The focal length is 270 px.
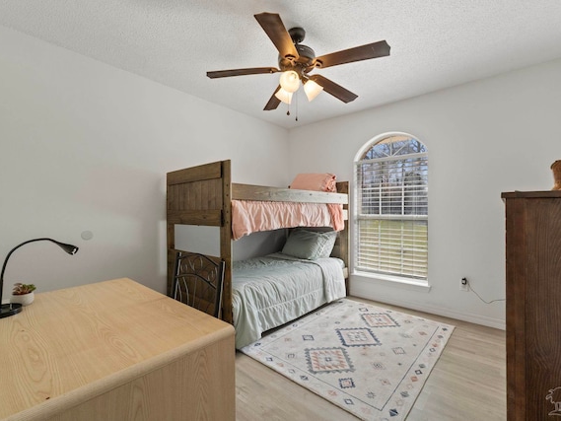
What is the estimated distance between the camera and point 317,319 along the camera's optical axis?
2.83 meters

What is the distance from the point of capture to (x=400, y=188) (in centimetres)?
327

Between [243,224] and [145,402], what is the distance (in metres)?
1.45

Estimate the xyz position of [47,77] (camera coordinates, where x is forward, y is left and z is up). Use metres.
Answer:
(2.15, 1.85, 1.06)

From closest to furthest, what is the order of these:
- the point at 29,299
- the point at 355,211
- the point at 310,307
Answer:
the point at 29,299 < the point at 310,307 < the point at 355,211

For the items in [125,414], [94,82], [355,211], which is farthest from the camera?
[355,211]

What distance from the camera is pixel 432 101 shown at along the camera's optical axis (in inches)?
116

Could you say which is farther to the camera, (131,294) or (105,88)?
(105,88)

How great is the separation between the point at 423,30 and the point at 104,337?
261 cm

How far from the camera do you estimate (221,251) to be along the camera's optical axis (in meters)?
2.14

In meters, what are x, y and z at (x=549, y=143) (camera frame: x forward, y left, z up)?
(2.33, -2.42, 0.60)

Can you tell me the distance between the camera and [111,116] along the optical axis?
248 cm

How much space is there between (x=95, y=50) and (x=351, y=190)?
3.07m

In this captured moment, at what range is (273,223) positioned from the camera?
2584 millimetres

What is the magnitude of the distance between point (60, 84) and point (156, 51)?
0.82 m

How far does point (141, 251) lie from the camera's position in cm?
266

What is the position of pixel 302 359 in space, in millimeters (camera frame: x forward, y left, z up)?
(2106, -175, -1182)

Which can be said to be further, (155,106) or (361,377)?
(155,106)

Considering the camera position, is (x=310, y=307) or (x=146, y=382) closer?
(x=146, y=382)

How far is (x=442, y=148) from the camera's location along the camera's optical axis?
2894 millimetres

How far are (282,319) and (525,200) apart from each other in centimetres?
220

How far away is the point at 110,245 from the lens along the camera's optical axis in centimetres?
247

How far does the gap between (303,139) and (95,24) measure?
110 inches
